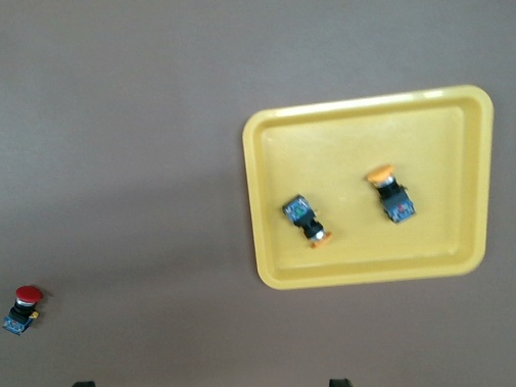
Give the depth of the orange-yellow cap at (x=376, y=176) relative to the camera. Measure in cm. roughly 55.0 cm
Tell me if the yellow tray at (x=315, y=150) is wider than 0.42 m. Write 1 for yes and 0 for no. 0
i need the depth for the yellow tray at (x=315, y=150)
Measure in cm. roughly 57.0 cm
